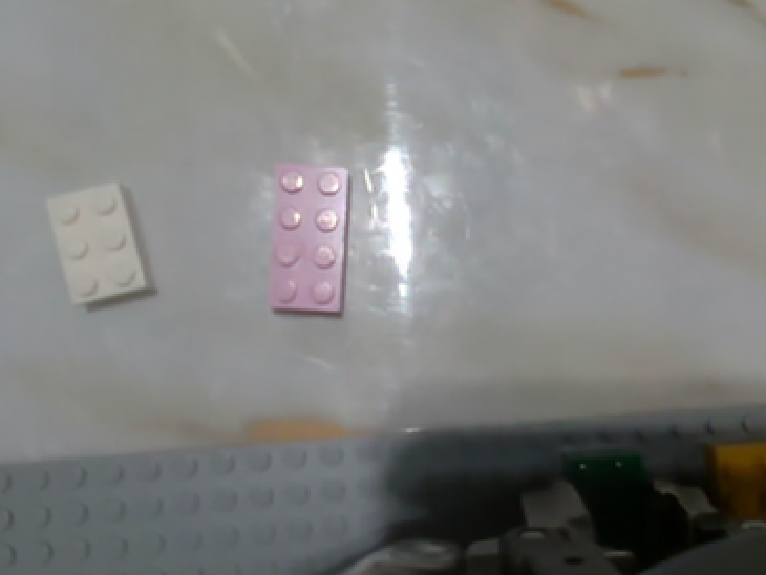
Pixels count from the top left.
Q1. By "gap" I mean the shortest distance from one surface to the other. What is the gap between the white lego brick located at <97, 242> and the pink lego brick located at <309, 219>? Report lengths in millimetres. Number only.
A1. 26

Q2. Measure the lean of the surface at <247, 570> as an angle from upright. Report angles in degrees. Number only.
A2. 89

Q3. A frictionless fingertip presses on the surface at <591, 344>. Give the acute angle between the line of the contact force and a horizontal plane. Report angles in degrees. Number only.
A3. 90

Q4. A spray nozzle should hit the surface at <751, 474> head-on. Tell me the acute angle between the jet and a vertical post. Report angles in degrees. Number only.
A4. 2

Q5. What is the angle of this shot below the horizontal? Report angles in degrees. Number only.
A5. 86

